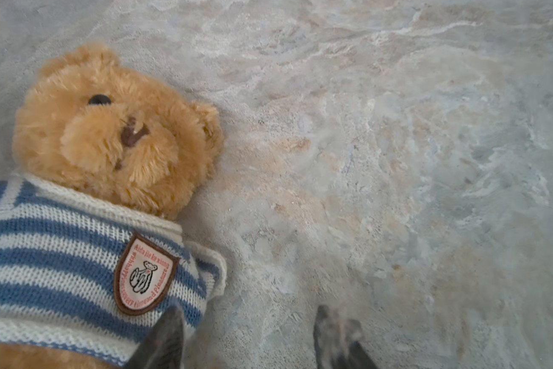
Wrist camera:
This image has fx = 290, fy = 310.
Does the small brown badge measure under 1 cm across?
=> No
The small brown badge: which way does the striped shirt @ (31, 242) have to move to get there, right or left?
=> Right
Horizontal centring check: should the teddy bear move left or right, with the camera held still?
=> Right
